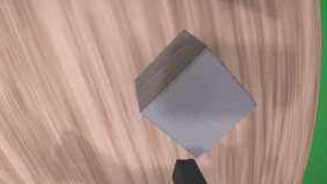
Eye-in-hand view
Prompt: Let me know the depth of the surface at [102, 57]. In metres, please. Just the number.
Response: 0.142

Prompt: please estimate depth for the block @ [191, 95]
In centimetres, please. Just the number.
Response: 11.3

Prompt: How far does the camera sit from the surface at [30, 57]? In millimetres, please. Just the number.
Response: 133

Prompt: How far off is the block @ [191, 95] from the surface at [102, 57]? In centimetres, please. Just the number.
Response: 6.1

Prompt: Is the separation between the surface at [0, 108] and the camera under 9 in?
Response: Yes.

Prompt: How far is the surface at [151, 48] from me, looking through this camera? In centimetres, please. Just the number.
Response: 14.5

